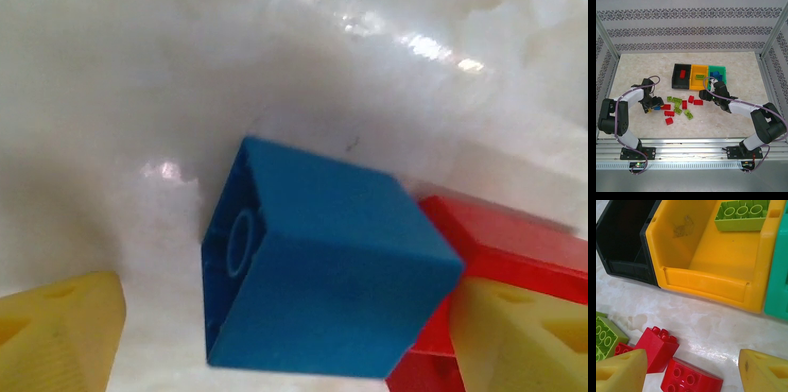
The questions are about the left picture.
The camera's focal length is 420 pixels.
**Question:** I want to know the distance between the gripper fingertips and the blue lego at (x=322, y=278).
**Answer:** The blue lego at (x=322, y=278) is 3.0 cm away.

